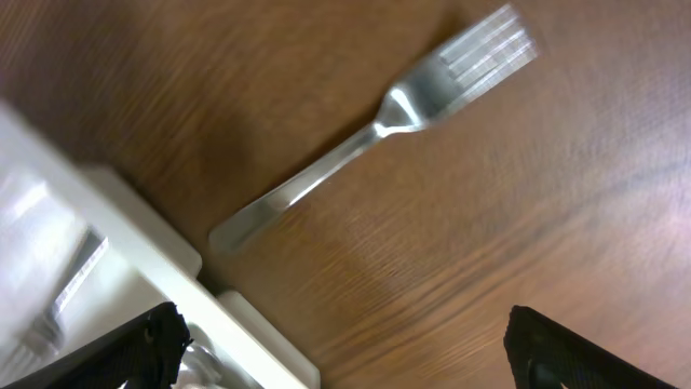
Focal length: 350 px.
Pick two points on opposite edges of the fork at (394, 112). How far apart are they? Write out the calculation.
Physical span ≈ 19.5 cm
Edges: (209, 234), (524, 28)
Span in pixels = sqrt((524 - 209)^2 + (234 - 28)^2) = 376 px
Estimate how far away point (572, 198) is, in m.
0.171
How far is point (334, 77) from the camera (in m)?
0.171
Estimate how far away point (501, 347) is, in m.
0.202
